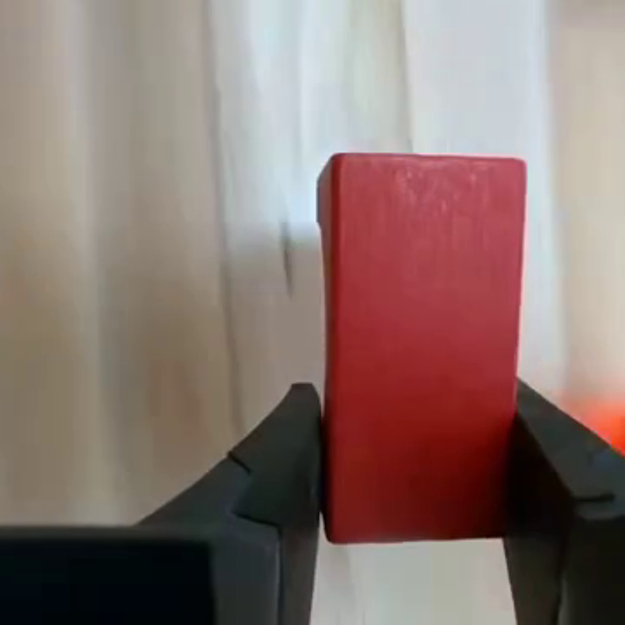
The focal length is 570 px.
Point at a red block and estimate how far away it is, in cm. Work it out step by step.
Pixel: (421, 214)
Endpoints: (421, 157), (421, 539)
Size in the image = 539 - 157 = 382 px
Actual size ≈ 5.7 cm
Depth = focal length * actual size / size in the image = 570 * 5.7 / 382 = 8.5 cm
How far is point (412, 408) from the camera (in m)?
0.083
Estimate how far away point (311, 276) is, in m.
0.154
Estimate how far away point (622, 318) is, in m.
0.172
